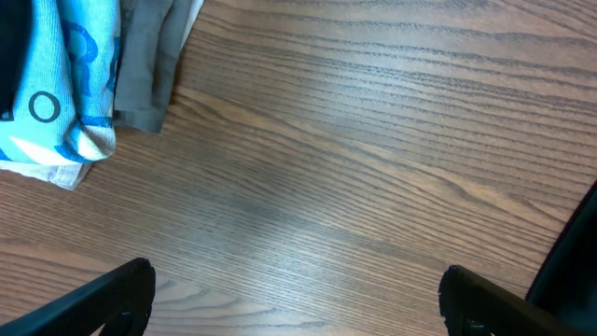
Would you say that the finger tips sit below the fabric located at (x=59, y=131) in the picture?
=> Yes.
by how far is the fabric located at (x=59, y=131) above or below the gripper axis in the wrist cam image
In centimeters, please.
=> 2.6cm up.
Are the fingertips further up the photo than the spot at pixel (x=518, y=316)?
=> Yes.
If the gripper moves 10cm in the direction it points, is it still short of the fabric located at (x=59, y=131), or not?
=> No.
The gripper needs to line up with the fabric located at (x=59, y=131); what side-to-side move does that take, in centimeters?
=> 11.3cm left.
